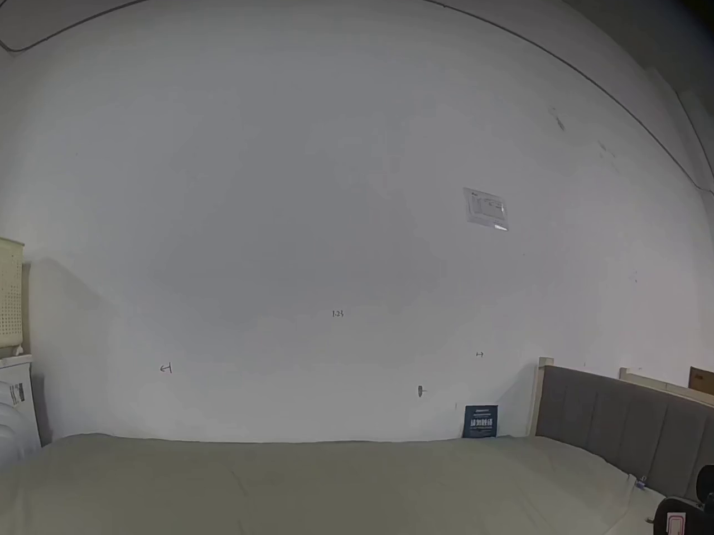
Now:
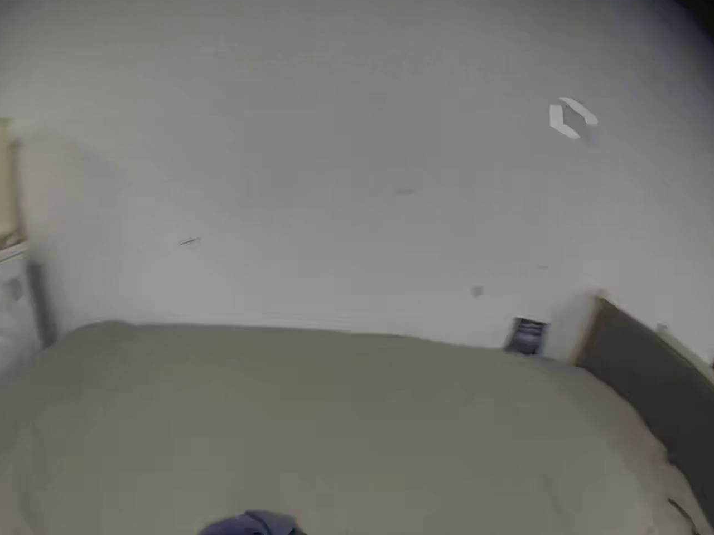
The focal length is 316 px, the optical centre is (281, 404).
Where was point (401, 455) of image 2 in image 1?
[329, 531]
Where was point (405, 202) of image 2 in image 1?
[343, 321]
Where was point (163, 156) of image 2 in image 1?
[144, 293]
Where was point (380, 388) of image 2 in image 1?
[321, 483]
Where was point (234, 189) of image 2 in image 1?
[201, 323]
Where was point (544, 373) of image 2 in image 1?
[496, 450]
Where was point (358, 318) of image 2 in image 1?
[313, 429]
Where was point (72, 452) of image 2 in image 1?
[51, 523]
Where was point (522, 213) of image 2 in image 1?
[452, 309]
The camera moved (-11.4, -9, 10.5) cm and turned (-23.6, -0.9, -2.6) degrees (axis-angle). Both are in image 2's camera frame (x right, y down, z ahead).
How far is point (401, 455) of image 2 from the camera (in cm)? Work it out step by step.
Same point in image 1: (329, 531)
Lens distortion: too large to triangulate
Depth by eye ~ 53.0 cm
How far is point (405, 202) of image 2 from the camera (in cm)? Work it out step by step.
Same point in image 1: (343, 321)
Lens distortion: too large to triangulate
Depth by eye ~ 79.1 cm
